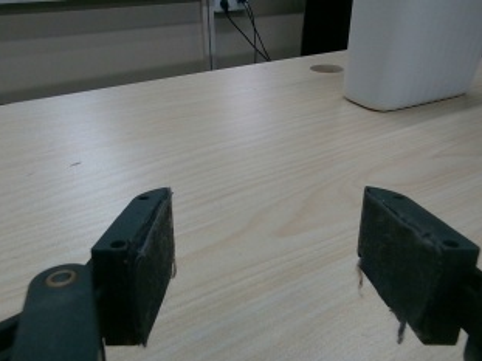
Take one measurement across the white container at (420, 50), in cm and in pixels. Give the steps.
Actual size ≈ 14.1 cm
Edges: (347, 55), (481, 55)
Size in the image = 481 - 347 = 134 px
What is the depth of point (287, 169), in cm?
25.3
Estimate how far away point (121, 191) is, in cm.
23.2
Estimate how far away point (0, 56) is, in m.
1.256
